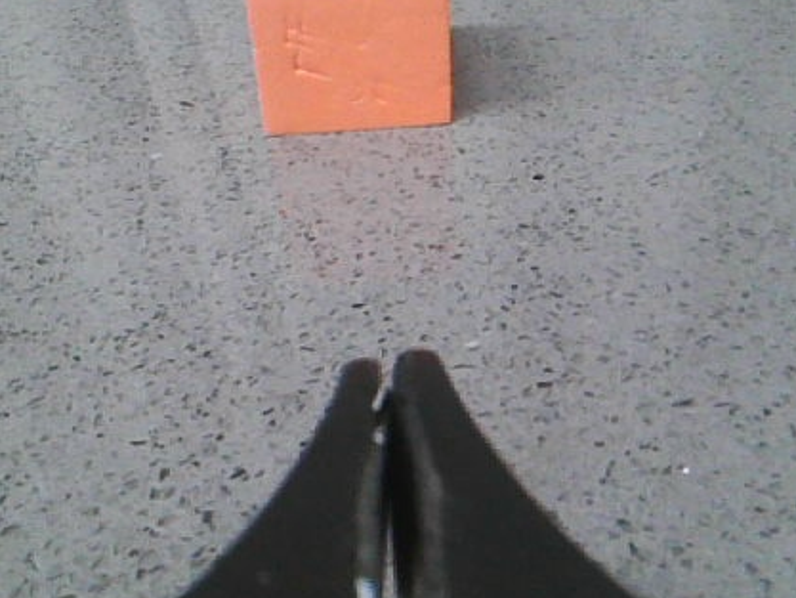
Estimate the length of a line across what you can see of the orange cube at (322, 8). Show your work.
Real size ≈ 5.9 cm
Edge pixels: (249, 13), (448, 2)
Apparent size = √((448 − 249)² + (13 − 2)²) = 199 px
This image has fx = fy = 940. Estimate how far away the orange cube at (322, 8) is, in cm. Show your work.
Depth = focal length × real size / apparent size = 940 × 5.9 / 199 = 27.9 cm
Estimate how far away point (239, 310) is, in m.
0.227
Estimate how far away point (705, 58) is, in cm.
32.5
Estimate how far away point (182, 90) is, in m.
0.331
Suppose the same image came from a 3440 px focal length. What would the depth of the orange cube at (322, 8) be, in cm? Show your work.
Depth = focal length × real size / apparent size = 3440 × 5.9 / 199 = 102.0 cm
